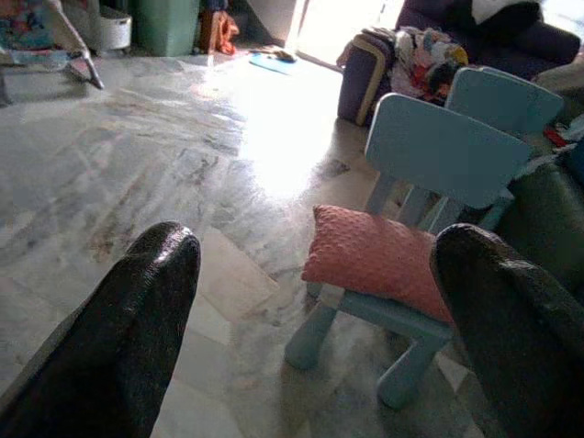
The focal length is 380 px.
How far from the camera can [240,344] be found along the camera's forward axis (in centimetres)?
103.7

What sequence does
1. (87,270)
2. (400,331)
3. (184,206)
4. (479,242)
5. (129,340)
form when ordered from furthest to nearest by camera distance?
(184,206) → (87,270) → (400,331) → (479,242) → (129,340)

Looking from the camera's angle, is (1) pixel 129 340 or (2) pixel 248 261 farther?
(2) pixel 248 261

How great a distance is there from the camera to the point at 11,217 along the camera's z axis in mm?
1184

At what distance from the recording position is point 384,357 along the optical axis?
1.126 metres

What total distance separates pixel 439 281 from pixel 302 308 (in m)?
1.119

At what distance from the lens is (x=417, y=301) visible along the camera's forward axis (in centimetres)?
83.7

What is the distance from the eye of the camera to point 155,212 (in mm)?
1358

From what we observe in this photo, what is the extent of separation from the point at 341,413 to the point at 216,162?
116.3cm

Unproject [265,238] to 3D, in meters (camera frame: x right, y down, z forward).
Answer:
(-0.095, 0.072, 1.401)

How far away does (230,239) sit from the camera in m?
1.347

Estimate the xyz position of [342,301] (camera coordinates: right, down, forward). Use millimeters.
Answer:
(114, 187, 849)

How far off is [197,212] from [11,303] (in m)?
0.624

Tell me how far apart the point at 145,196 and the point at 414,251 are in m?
1.000

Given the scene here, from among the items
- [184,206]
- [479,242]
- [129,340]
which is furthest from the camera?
[184,206]

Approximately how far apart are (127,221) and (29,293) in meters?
0.369

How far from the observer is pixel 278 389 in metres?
0.963

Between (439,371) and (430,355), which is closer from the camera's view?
(430,355)

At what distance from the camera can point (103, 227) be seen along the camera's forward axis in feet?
4.074

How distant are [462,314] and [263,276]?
3.869 feet

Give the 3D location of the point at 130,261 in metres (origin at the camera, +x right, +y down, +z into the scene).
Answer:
(-0.034, 0.009, 0.081)

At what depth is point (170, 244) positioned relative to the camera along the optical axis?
89 millimetres

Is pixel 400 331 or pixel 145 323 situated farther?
pixel 400 331
